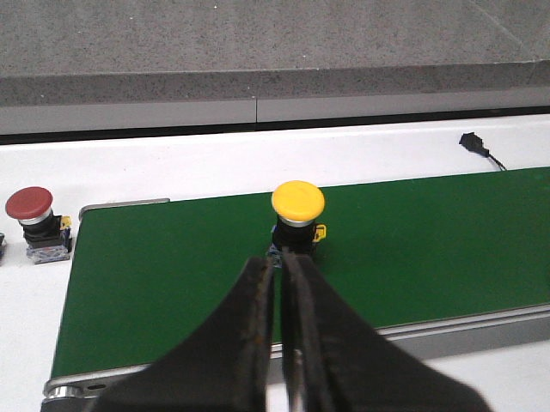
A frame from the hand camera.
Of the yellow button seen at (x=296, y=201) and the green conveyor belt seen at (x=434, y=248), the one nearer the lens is the yellow button.
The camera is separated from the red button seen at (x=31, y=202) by 37.8 centimetres.
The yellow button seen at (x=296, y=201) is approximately 3.8 centimetres in width.
